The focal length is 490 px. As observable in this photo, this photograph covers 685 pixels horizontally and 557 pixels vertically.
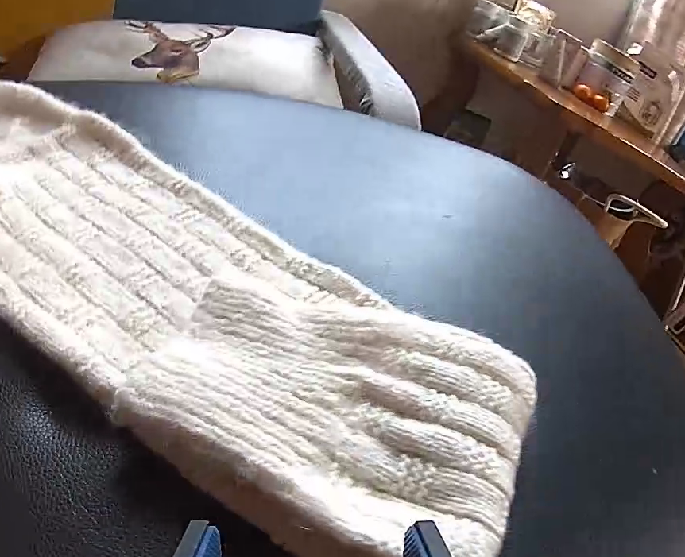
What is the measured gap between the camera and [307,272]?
0.219 m

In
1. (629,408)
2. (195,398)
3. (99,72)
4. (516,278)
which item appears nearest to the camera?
(195,398)

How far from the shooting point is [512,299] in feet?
0.909

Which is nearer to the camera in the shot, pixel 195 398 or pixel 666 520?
pixel 195 398

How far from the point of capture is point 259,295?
18.7cm

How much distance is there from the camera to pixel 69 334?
15.7 centimetres

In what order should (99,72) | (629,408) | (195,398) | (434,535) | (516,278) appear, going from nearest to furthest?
1. (434,535)
2. (195,398)
3. (629,408)
4. (516,278)
5. (99,72)

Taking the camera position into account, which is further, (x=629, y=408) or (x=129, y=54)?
(x=129, y=54)

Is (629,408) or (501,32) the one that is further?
(501,32)

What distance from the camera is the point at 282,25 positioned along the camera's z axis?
815mm

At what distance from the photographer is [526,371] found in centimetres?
17.9

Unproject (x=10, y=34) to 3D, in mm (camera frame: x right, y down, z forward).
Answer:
(-586, -507, 682)

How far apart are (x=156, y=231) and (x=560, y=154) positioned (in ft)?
3.208

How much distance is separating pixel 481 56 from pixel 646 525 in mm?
1005

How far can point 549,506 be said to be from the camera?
17.5cm

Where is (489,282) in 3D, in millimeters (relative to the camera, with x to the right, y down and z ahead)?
(87, 0, 283)

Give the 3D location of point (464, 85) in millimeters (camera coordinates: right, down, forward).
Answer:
(319, -524, 1204)

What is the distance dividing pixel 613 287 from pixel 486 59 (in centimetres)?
77.4

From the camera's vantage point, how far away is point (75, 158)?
0.803 feet

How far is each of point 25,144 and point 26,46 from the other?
2.325ft

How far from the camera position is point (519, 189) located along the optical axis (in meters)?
0.422

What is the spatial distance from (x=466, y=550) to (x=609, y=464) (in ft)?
0.425

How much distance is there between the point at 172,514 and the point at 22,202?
0.568 ft
